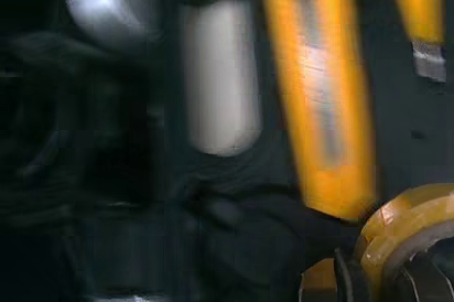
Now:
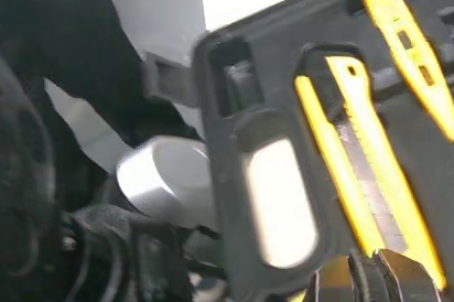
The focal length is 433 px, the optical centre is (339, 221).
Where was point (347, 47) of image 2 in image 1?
out of view
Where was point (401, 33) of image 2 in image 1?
out of view
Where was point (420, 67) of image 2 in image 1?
out of view
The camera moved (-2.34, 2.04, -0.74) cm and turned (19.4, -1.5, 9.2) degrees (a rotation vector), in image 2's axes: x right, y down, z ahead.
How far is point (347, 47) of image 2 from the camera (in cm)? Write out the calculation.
Same point in image 1: out of view, so can't triangulate
Depth by eye ≈ 22.2 cm
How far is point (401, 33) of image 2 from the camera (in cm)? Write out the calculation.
Same point in image 1: out of view, so can't triangulate
Depth by eye ≈ 21.9 cm
